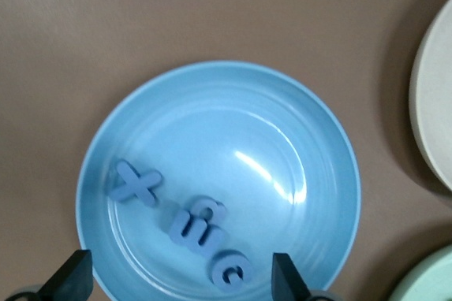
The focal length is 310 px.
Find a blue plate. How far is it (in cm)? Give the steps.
Location: (233, 132)
Edge pixels: (76, 199), (360, 199)
Span in the image = 360 - 76 = 284 px
Physical span: about 19.4 cm
Depth = focal length * physical span / span in the image = 310 * 19.4 / 284 = 21.2 cm
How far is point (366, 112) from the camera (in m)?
0.241
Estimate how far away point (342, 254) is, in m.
0.220
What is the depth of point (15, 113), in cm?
20.8
